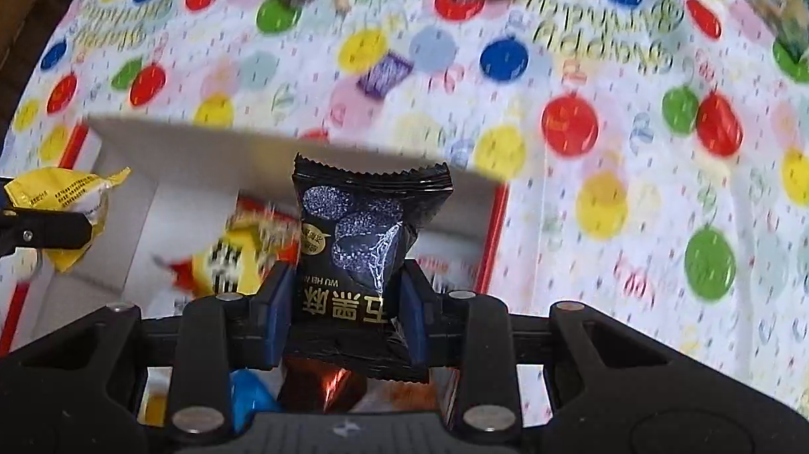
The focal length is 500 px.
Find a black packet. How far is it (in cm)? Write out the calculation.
Location: (362, 223)
Endpoints: (363, 323), (373, 173)
Size in pixels = √((373 − 363)² + (323 − 173)²) = 150 px
Physical size ≈ 4.3 cm
Depth = focal length × physical size / size in pixels = 500 × 4.3 / 150 = 14.3 cm
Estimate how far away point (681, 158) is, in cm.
30.0
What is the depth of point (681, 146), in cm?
30.3
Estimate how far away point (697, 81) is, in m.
0.31
